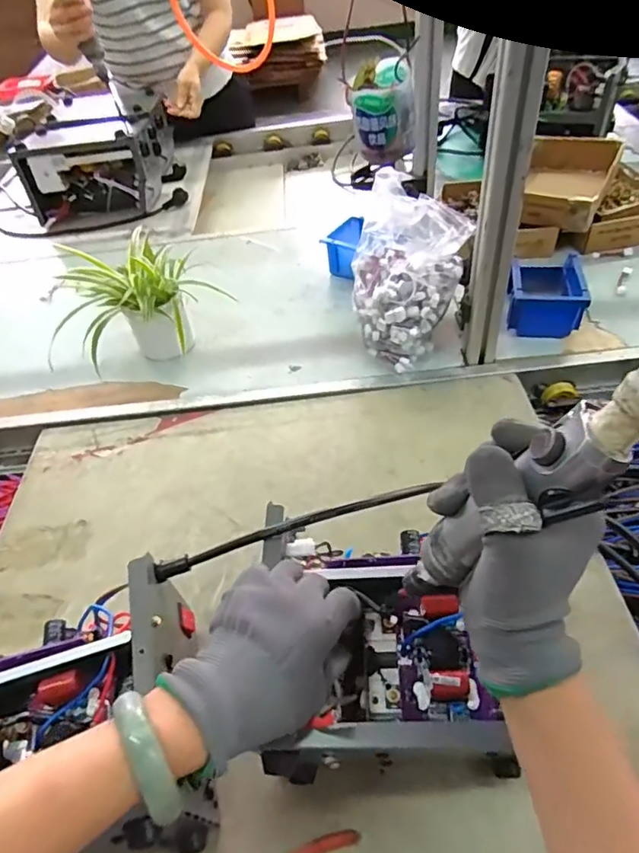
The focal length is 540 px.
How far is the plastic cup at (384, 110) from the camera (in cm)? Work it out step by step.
Edges: (385, 57), (384, 164)
Physical span ≈ 10.4 cm
Span in pixels = √((385 − 384)² + (164 − 57)²) = 107 px
Depth = focal length × physical span ÷ span in pixels = 540 × 10.4 ÷ 107 = 52.5 cm
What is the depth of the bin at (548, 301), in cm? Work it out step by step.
Edges: (568, 255), (568, 336)
Physical span ≈ 12.3 cm
Span in pixels = 336 − 255 = 81 px
Depth = focal length × physical span ÷ span in pixels = 540 × 12.3 ÷ 81 = 82.0 cm
